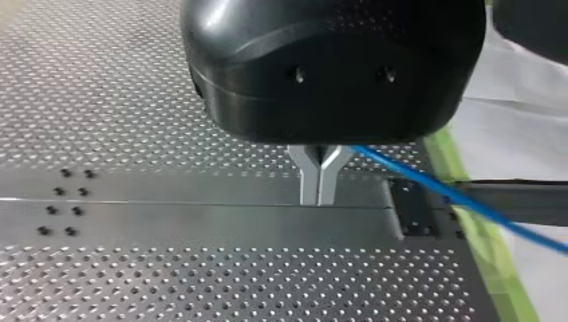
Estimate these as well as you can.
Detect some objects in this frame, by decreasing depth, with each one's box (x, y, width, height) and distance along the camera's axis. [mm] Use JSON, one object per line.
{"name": "black metal bracket", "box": [390, 178, 49, 58], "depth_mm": 572}
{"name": "green tape", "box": [426, 129, 113, 193], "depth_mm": 538}

